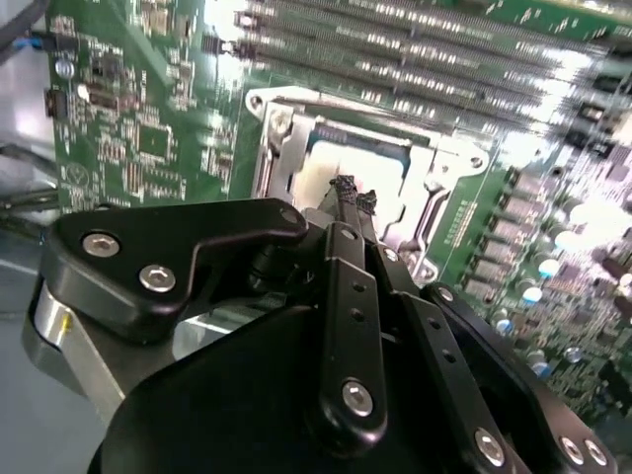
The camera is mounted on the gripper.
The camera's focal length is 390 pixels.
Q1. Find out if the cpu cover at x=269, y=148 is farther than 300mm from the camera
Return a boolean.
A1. False

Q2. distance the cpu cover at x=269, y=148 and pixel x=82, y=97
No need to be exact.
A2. 82mm

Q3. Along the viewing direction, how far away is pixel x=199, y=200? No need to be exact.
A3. 189mm

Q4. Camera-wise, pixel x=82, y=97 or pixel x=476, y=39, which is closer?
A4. Pixel x=476, y=39

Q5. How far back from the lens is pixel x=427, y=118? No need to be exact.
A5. 154mm

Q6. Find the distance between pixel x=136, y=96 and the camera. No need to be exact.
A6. 172mm

